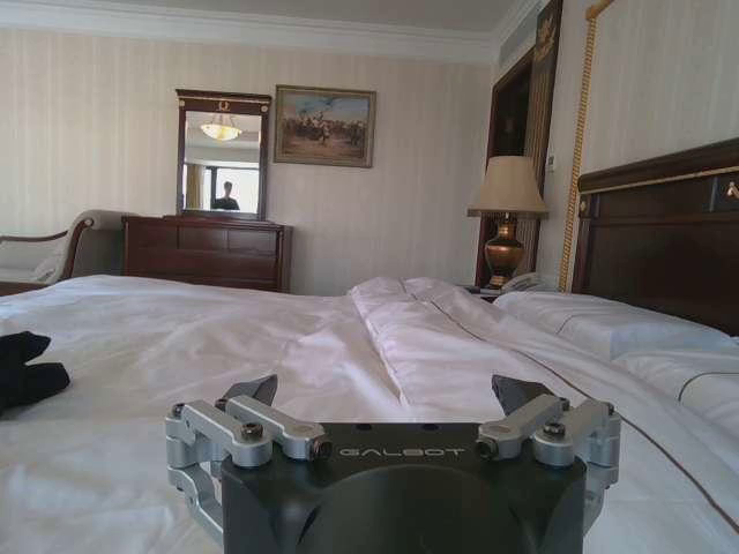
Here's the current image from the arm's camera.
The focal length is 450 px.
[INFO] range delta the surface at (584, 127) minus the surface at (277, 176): -1.53 m.
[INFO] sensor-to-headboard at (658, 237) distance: 1.49 m.
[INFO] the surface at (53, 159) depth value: 3.55 m.
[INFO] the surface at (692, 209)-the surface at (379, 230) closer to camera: The surface at (692, 209).
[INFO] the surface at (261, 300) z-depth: 1.51 m.
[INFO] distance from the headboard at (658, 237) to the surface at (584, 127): 0.82 m.
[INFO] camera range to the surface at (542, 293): 1.69 m.
